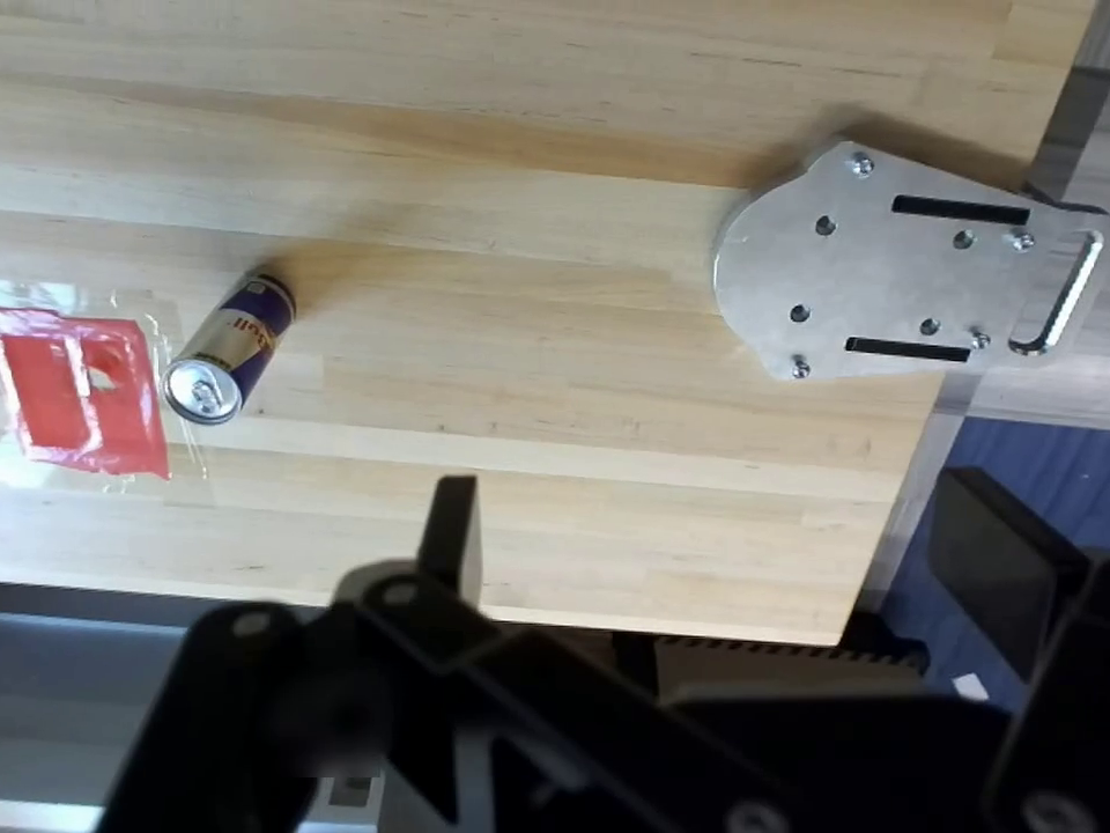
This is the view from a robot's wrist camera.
- Point to a metal plate, then give the depth in m.
= (875, 273), 0.618 meters
- Find a can and give the pixel.
= (235, 345)
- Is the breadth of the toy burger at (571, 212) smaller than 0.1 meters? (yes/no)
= not in view
